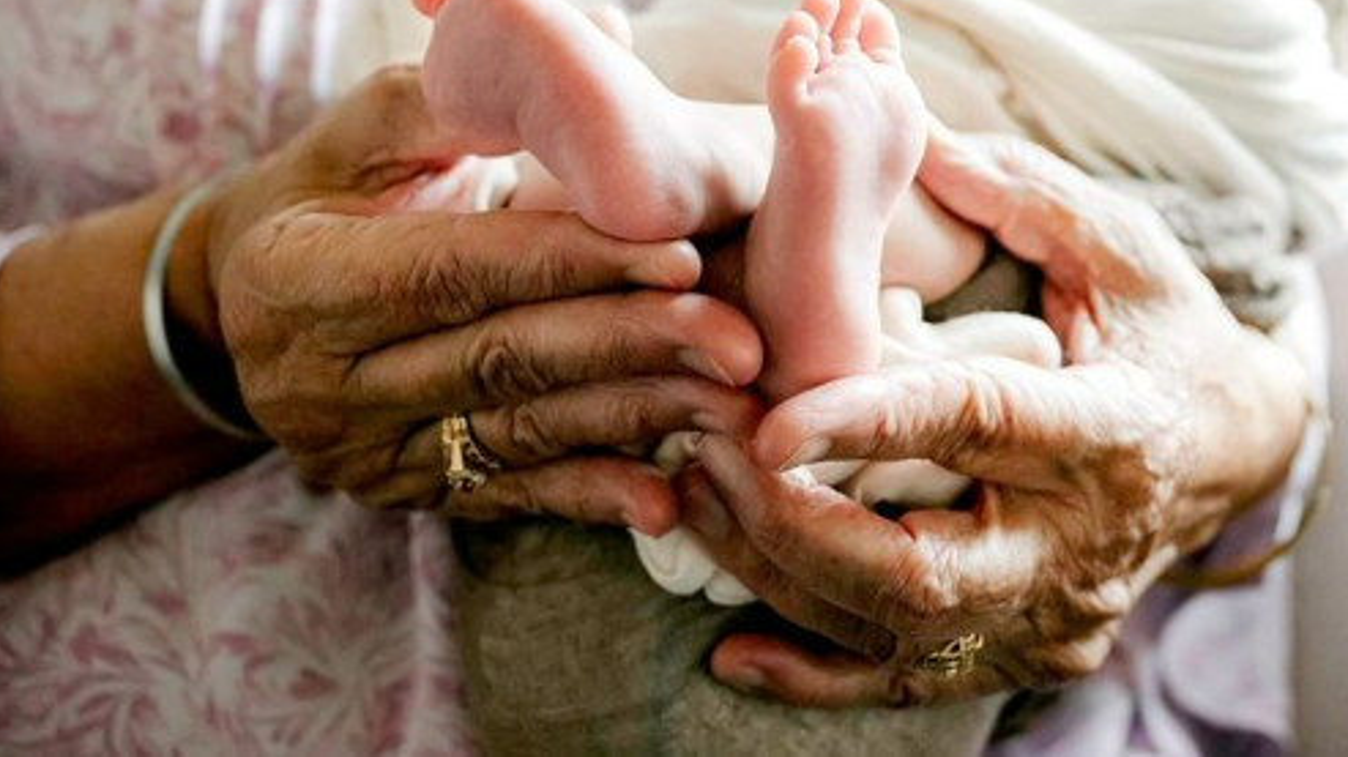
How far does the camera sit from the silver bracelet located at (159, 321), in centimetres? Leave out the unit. 48.1
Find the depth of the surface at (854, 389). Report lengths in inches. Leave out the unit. 15.4
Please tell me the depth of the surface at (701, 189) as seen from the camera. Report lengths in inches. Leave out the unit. 15.7
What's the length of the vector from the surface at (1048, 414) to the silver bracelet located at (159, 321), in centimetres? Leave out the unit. 20.1
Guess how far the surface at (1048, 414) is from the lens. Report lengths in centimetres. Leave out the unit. 42.2
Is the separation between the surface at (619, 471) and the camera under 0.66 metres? yep
